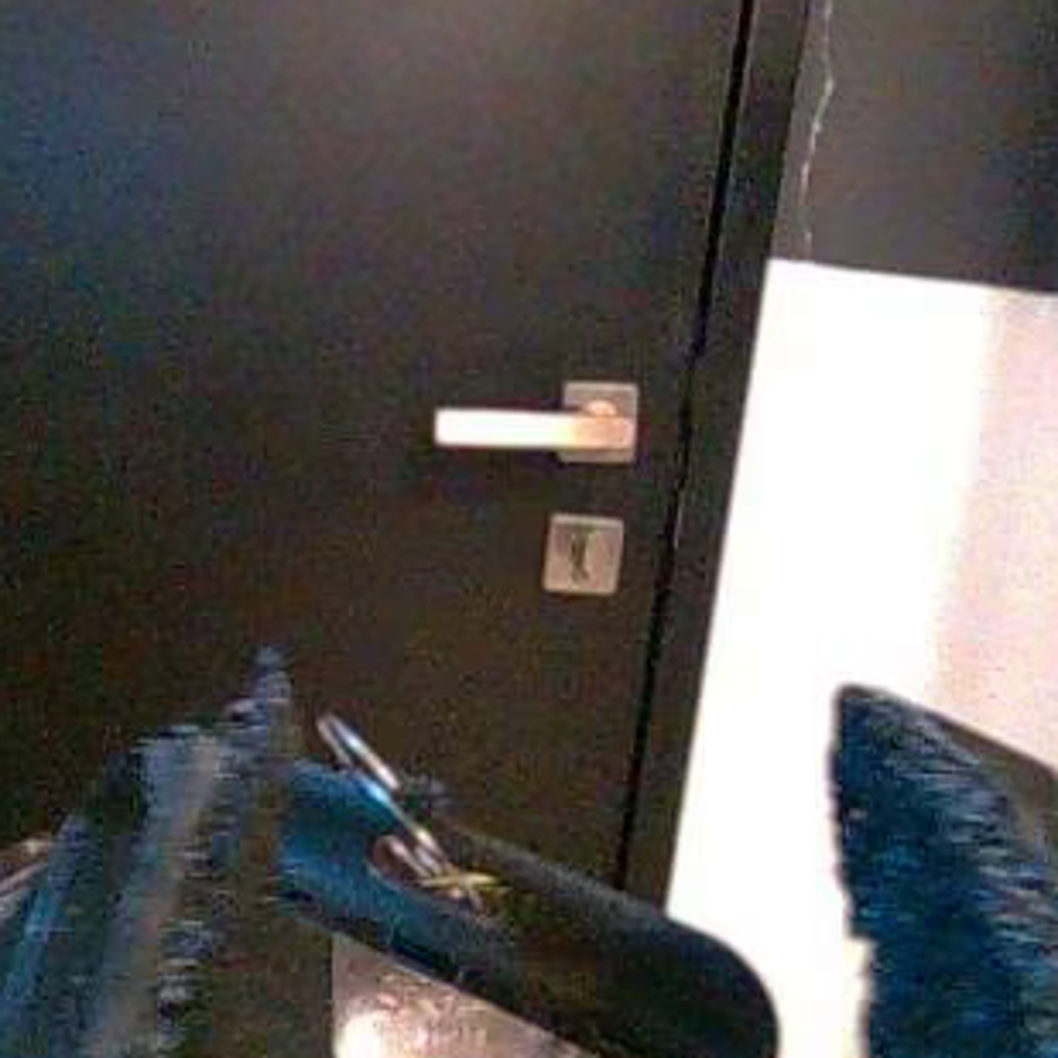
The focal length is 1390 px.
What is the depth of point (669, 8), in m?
0.851
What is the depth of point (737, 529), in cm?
92.7
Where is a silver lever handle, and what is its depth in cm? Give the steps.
Location: (594, 433)
Opposite edges: (436, 424), (635, 424)
Span in pixels = 635 - 436 = 199 px
Physical span ≈ 12.8 cm
Depth = focal length × physical span / span in pixels = 1390 × 12.8 / 199 = 89.4 cm
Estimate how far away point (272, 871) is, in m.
0.091
